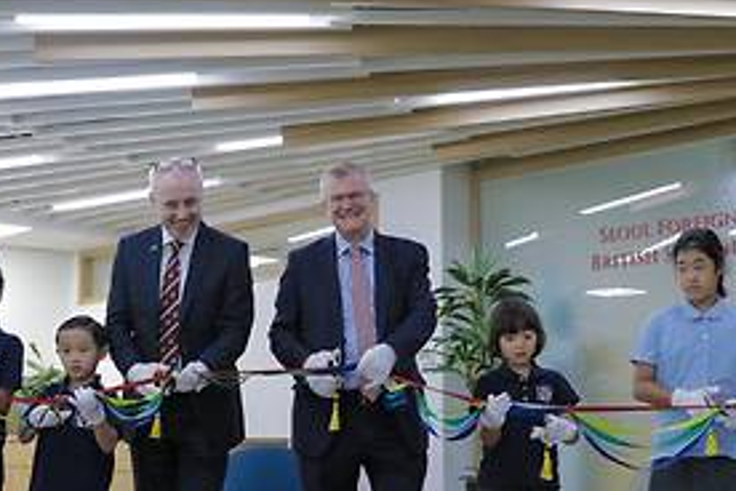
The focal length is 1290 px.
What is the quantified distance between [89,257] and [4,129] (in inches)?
233

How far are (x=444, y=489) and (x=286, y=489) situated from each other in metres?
2.85

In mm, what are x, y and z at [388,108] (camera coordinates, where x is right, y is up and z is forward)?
(127, 892, 8409)

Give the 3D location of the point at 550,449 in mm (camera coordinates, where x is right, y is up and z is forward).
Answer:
(612, -686, 4359)

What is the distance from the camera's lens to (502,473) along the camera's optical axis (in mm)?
4378

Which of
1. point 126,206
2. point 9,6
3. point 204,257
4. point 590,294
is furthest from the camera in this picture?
point 126,206

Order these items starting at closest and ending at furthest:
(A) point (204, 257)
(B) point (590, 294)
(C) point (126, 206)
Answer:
(A) point (204, 257), (B) point (590, 294), (C) point (126, 206)

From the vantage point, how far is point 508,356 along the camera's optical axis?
14.8ft

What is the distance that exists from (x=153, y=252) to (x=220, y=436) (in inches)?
25.3

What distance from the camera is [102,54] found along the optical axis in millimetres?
6781

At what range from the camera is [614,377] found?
880 cm

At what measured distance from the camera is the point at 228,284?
4.18 metres

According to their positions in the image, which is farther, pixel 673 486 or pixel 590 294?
pixel 590 294

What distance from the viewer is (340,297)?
14.0 ft

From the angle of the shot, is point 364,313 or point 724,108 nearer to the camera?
point 364,313

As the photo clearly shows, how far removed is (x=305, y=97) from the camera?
25.6ft

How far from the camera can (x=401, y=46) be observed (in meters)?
6.77

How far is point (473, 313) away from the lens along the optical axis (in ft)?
29.8

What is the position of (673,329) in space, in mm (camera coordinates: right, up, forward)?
(1067, -294, 4553)

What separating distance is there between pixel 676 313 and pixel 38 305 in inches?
426

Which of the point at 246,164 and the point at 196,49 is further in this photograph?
the point at 246,164

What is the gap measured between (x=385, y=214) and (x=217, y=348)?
6.27 meters

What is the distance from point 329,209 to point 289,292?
0.31 m
